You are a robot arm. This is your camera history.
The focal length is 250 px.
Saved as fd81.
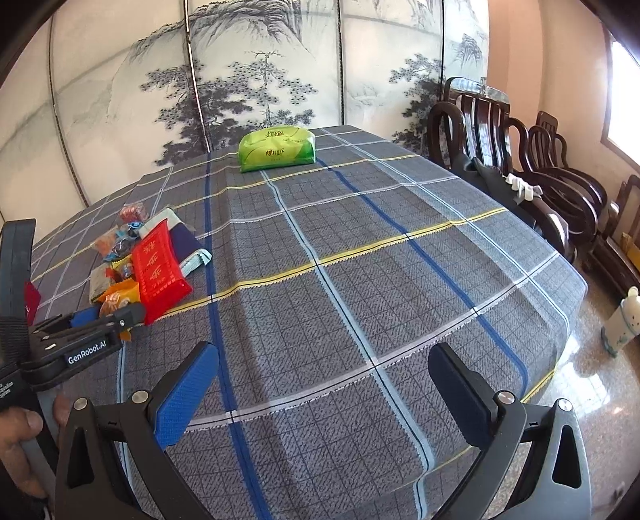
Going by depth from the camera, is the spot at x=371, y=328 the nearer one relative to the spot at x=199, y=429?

no

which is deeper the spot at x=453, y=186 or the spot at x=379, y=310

Of the spot at x=453, y=186 and the spot at x=379, y=310, the one sitting further away is the spot at x=453, y=186.

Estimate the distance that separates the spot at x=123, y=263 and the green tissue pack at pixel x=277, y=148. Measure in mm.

The distance separating the spot at x=123, y=263 and the green tissue pack at pixel x=277, y=148 is roughly 304 millimetres.

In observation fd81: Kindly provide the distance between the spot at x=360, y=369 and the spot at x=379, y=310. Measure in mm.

In the real scene, the spot at x=360, y=369 and the spot at x=379, y=310 are separated by 53 millimetres, point to point.

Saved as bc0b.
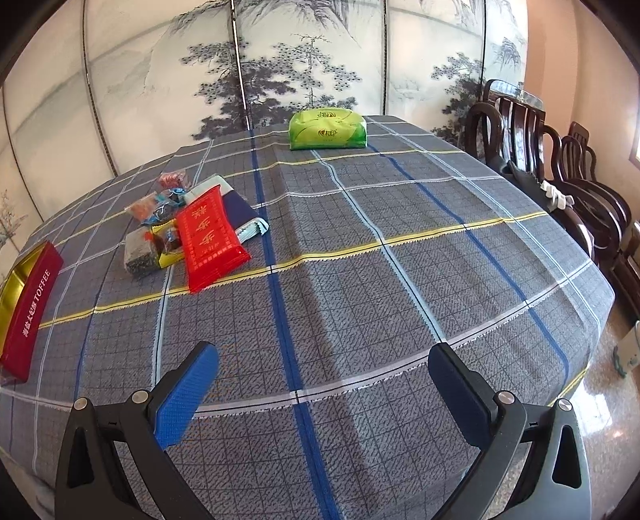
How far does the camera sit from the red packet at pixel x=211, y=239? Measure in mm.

The range from the camera to the red packet at pixel x=211, y=239 is 210 millimetres.

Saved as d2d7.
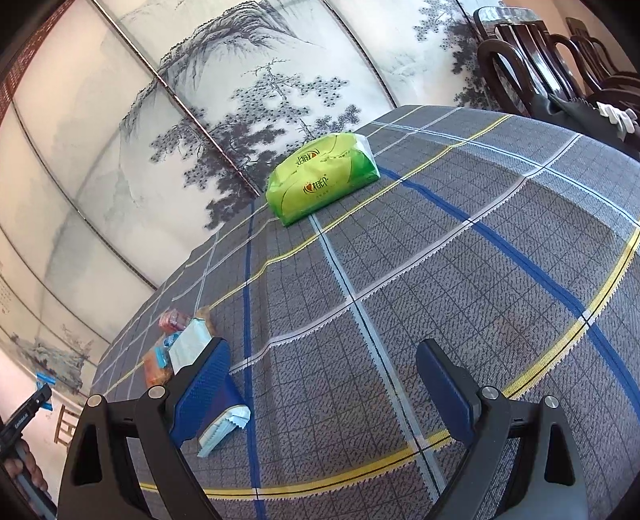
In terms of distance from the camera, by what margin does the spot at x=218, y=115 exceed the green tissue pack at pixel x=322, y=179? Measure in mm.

The range offset of the spot at x=218, y=115 beyond the green tissue pack at pixel x=322, y=179 is 246 millimetres.

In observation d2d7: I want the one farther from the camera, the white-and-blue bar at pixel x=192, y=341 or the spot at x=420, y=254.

Measured from the camera, the farther of the white-and-blue bar at pixel x=192, y=341 and the spot at x=420, y=254 is the white-and-blue bar at pixel x=192, y=341.

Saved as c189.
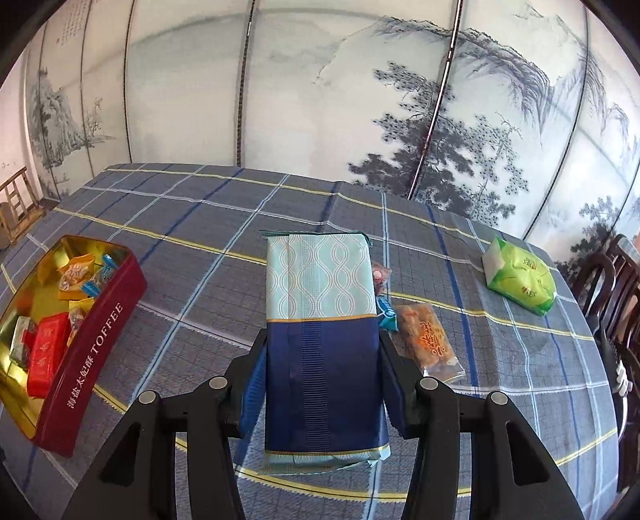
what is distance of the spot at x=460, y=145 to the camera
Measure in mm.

The picture puts the spot at x=460, y=145 at a depth of 519 millimetres.

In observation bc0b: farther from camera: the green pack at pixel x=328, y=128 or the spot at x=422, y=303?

Checking the green pack at pixel x=328, y=128 against the spot at x=422, y=303, the farther from the camera turns out to be the green pack at pixel x=328, y=128.

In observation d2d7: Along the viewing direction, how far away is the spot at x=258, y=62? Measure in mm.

The spot at x=258, y=62 sits 477 millimetres from the camera.

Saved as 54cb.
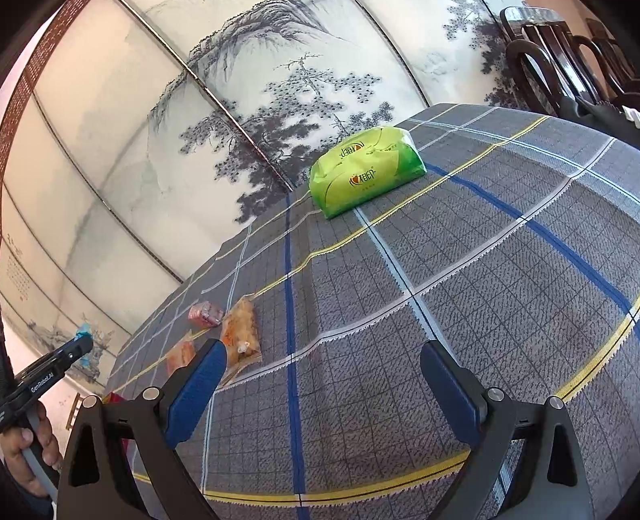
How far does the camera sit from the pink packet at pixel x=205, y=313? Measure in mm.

The pink packet at pixel x=205, y=313 has a depth from the camera of 284 millimetres.

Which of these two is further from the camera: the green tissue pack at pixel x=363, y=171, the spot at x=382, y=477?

Between the green tissue pack at pixel x=363, y=171 and the spot at x=382, y=477, the more distant from the lens is the green tissue pack at pixel x=363, y=171.

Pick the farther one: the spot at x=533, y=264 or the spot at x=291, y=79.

Depth comparison of the spot at x=533, y=264 and the spot at x=291, y=79: the farther is the spot at x=291, y=79.

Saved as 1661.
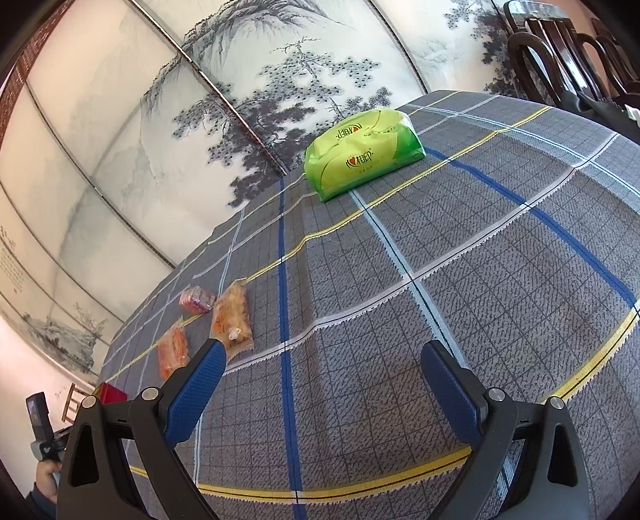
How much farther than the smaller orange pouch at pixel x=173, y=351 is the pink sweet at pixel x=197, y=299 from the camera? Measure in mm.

Measured from the camera, the pink sweet at pixel x=197, y=299 sits behind the smaller orange pouch at pixel x=173, y=351 by 39 millimetres.

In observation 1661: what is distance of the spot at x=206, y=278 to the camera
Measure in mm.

In camera coordinates, the spot at x=206, y=278 has a depth of 369 millimetres.

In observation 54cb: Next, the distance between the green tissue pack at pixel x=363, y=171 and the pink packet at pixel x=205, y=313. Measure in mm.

Between the green tissue pack at pixel x=363, y=171 and the pink packet at pixel x=205, y=313, the distance is 254 millimetres.

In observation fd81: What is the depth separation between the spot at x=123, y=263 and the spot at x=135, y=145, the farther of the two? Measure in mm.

From the camera, the spot at x=135, y=145 is more distant than the spot at x=123, y=263 by 330 millimetres.

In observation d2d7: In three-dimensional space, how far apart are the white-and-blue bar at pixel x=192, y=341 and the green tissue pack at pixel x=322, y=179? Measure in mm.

The actual distance between the white-and-blue bar at pixel x=192, y=341 and the green tissue pack at pixel x=322, y=179 is close to 216 millimetres.

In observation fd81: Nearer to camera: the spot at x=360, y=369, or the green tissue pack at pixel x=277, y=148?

The spot at x=360, y=369 and the green tissue pack at pixel x=277, y=148 differ in depth, and the closer of them is the spot at x=360, y=369.

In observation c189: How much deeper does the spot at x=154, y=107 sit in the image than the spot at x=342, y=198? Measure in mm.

Taking the spot at x=342, y=198 as the reference, the spot at x=154, y=107 is farther away by 108 millimetres.

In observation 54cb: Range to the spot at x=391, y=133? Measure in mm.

The z-distance from the camera to the spot at x=391, y=133 is 256 millimetres.

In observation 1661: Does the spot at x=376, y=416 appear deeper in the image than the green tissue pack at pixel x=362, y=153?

no

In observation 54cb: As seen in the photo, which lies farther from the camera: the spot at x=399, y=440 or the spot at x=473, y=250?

Comparing the spot at x=399, y=440 with the spot at x=473, y=250, the object at greater depth is the spot at x=473, y=250.

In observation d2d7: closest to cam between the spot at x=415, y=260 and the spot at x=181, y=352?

Between the spot at x=181, y=352 and the spot at x=415, y=260, the nearer to the camera turns out to be the spot at x=415, y=260.

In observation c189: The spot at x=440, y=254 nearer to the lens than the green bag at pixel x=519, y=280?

no

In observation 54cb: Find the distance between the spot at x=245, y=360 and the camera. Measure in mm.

The spot at x=245, y=360 sits 207 millimetres from the camera.

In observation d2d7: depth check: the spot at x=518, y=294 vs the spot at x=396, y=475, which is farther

Of the spot at x=518, y=294 and the spot at x=396, y=475, the one farther from the camera is the spot at x=518, y=294.

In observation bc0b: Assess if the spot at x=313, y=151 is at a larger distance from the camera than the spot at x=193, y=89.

no

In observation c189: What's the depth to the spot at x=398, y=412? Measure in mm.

The spot at x=398, y=412 lies at roughly 68 millimetres from the camera.

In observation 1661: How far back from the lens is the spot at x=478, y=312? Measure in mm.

The camera is separated from the spot at x=478, y=312 by 110 millimetres.

